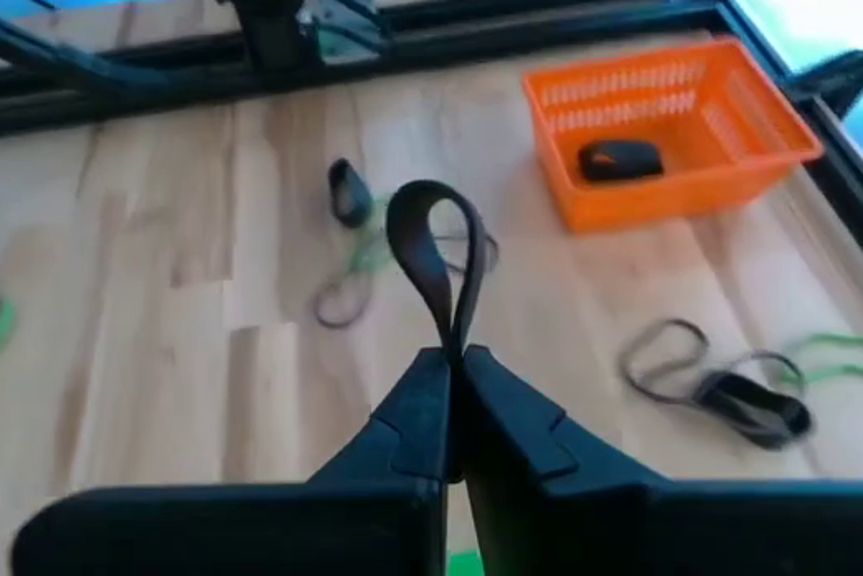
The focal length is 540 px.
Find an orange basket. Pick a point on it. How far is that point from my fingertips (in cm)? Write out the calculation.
Where the fingertips would meet: at (461, 370), depth: about 10.9 cm
Orange basket: at (688, 98), depth: about 39.0 cm
Forward = object depth - fingertip depth = 39.0 - 10.9 = 28.1 cm
Right of the fingertips: about 19.4 cm
Down from the fingertips: about -15.1 cm
Total distance = sqrt(forward^2 + right^2 + down^2) = sqrt(28.1^2 + 19.4^2 + (-15.1)^2) = 37.3 cm
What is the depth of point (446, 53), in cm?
44.7
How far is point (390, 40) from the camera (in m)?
0.454
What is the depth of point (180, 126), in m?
0.446
